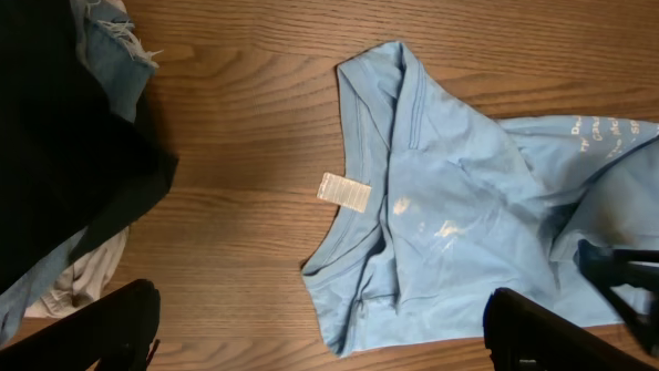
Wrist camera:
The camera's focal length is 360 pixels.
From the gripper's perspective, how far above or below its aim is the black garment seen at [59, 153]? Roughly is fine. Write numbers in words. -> up: fifteen millimetres
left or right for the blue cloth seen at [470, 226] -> right
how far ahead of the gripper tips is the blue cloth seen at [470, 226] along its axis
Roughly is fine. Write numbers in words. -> two hundred twenty-three millimetres
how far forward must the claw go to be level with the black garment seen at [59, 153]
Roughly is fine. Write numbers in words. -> sixty-three millimetres
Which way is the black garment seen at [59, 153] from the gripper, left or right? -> left
